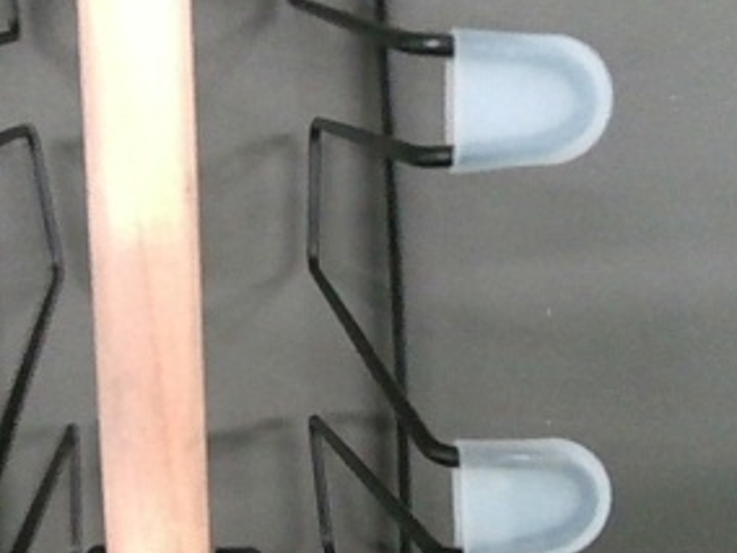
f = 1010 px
**Roughly how far is pixel (94, 71) from pixel (42, 172) in the actual scene?
A: 29 centimetres B: 18 centimetres**
B

**Is pixel (434, 81) less than 20 centimetres away from where the picture was taken?
A: No B: Yes**
A

**depth from camera for pixel (102, 115)
A: 8 centimetres B: 5 centimetres C: 12 centimetres D: 17 centimetres**
C

**Which of pixel (94, 71) and pixel (42, 172) is at the greater distance from the camera?
A: pixel (94, 71) B: pixel (42, 172)**
B

**Tell me the distance from the viewpoint to pixel (359, 84).
A: 30 centimetres B: 43 centimetres**
A

**how far away is pixel (250, 286) from the camera in this shot
A: 104 centimetres B: 193 centimetres C: 30 centimetres D: 56 centimetres**
C

**How far does the camera sit from pixel (232, 141)?
A: 43 centimetres B: 30 centimetres**
B

